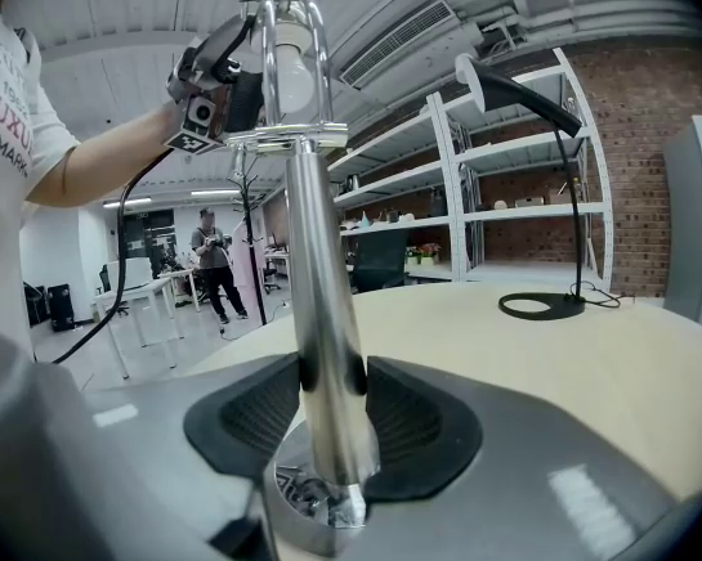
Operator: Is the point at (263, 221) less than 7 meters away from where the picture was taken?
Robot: Yes.
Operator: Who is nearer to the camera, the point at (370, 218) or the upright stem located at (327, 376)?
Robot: The upright stem located at (327, 376).
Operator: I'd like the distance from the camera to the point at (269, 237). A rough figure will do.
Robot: 4.9 meters.
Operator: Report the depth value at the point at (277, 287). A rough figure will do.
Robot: 3.8 meters.
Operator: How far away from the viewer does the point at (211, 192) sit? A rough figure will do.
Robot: 3.5 meters.
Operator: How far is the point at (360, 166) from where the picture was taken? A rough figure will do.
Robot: 2.1 meters.
